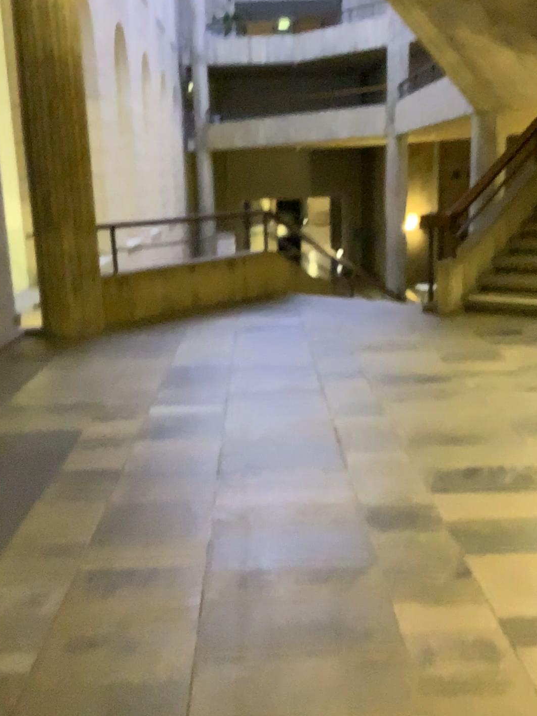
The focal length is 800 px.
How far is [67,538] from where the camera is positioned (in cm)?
313

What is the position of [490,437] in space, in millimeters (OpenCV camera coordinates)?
(1154, 410, 4160)

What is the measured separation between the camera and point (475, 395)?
4.91m

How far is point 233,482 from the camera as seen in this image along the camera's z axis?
3646 mm

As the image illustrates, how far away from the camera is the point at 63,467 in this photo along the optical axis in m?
3.90

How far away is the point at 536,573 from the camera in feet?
8.96

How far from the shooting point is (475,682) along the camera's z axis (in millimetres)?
2161

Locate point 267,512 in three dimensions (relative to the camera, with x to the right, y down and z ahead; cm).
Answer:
(0, 64, 331)

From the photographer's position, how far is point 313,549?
117 inches

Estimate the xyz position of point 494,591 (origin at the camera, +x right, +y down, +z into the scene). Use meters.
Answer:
(0.74, 0.76, 2.62)

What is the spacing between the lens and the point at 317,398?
16.0 ft

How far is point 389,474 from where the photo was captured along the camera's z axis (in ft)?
12.1

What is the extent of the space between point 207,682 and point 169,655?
0.58ft
